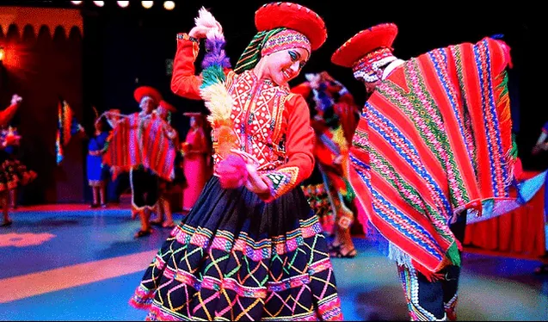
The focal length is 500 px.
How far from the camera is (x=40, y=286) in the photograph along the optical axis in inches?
125

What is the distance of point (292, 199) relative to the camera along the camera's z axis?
2115 mm

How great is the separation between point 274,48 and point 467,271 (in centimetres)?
310

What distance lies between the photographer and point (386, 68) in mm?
2299

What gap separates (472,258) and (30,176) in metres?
4.17

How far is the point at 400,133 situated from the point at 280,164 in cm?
51

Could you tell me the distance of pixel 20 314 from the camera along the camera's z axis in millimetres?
2514

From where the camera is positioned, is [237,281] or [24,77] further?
[24,77]

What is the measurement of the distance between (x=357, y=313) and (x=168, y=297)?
1608 mm

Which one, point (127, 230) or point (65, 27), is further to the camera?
point (127, 230)

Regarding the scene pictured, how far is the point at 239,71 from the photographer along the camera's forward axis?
2277 millimetres

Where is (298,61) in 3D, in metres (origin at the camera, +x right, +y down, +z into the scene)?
(0.11, -0.44, 2.18)

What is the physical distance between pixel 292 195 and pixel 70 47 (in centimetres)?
297

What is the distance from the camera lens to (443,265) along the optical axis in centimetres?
204

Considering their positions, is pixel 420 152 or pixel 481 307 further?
pixel 481 307

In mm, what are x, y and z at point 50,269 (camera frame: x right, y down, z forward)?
(-1585, 771, 3521)

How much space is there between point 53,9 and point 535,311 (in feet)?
11.3

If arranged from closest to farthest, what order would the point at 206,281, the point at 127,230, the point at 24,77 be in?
the point at 206,281, the point at 24,77, the point at 127,230

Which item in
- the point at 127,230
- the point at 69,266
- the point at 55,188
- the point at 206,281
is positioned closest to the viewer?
the point at 206,281

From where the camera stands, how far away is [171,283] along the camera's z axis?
1.95 m

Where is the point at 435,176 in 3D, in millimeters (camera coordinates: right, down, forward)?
(651, 64, 1999)

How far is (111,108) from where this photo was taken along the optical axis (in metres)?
7.94

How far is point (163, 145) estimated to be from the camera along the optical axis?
5852 mm
